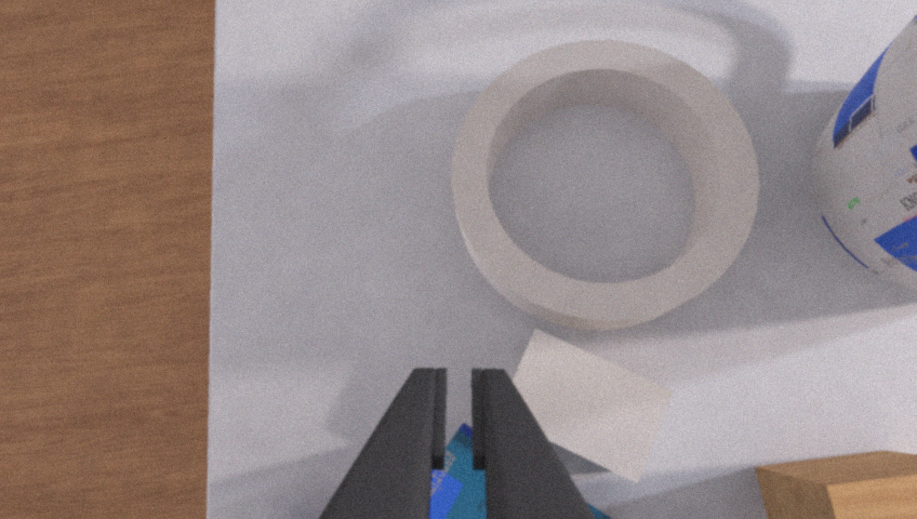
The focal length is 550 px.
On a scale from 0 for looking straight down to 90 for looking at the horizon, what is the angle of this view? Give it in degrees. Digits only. 15
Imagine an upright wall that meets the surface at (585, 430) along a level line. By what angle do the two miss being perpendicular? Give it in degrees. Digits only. 0
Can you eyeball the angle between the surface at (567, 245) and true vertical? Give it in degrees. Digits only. 90
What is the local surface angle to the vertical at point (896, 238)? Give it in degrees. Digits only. 8
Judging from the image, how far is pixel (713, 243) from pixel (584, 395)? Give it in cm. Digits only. 6
